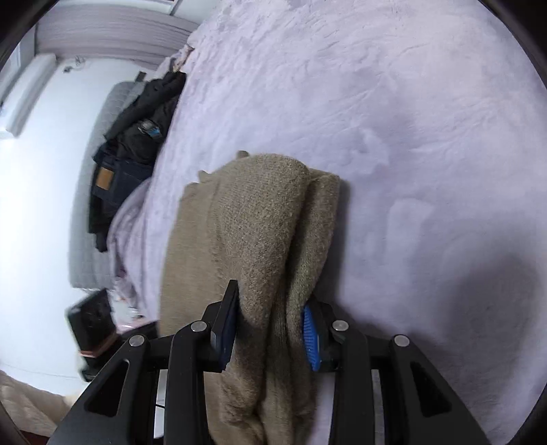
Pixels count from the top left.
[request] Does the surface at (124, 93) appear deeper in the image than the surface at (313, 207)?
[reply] Yes
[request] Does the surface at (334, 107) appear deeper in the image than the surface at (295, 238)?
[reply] Yes
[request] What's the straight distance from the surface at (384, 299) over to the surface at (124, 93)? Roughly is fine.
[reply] ~1.96 m
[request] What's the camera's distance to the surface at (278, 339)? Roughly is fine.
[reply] ~0.09 m
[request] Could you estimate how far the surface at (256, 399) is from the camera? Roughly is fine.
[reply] ~0.09 m
